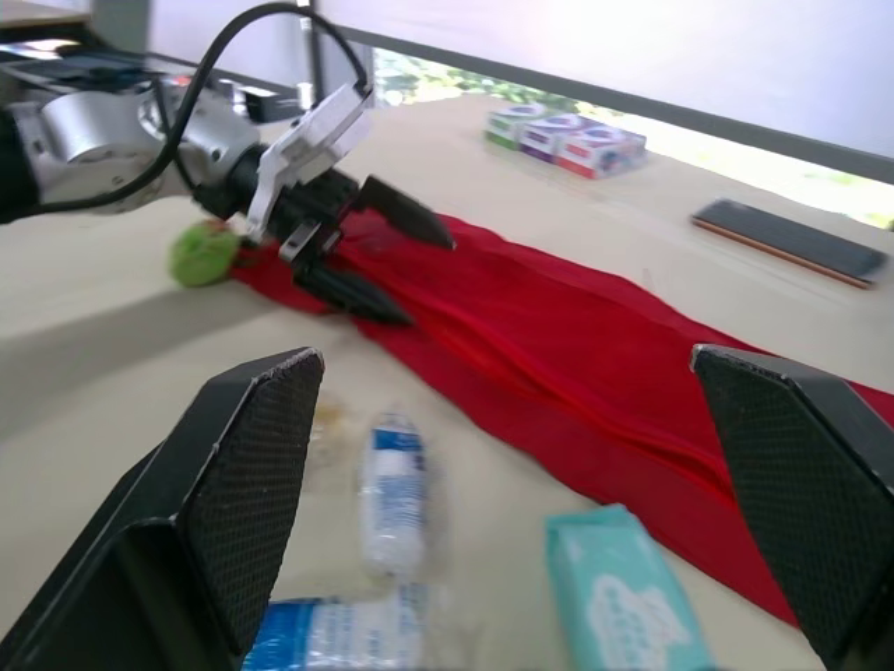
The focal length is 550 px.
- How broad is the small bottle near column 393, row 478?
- Side to side, the width of the small bottle near column 393, row 478 is about 30 millimeters.
